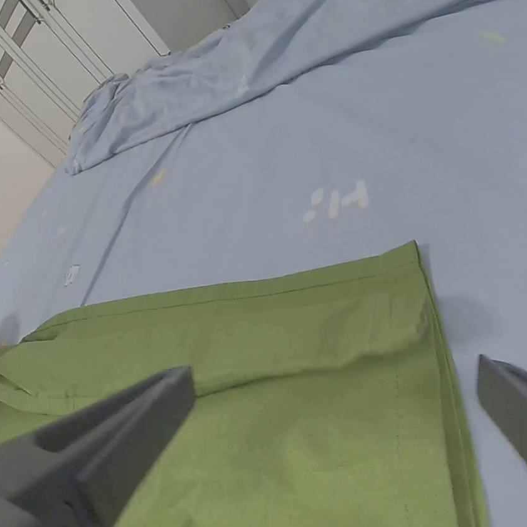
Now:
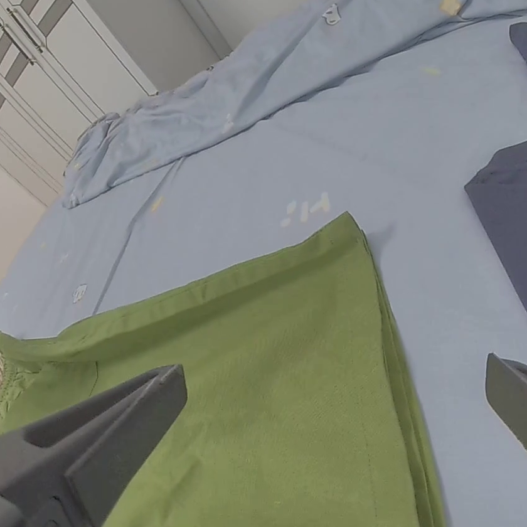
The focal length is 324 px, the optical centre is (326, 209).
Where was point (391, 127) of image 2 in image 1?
[447, 102]
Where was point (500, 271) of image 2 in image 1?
out of view
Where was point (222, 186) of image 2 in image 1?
[232, 161]
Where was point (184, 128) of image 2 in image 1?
[192, 91]
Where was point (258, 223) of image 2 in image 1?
[273, 213]
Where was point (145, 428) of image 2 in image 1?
on the gripper
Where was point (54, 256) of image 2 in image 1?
[52, 228]
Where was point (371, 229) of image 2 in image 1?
[425, 239]
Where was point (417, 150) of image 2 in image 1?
[484, 136]
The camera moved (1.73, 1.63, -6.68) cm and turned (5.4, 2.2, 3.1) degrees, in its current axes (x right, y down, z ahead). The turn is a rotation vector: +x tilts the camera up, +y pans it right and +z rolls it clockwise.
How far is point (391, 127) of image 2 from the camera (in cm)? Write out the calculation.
Match in image 1: (447, 102)
Lens distortion: too large to triangulate
Depth ≈ 32.6 cm
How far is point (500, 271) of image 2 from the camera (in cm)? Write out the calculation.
Match in image 1: out of view, so can't triangulate
Depth ≈ 18.1 cm
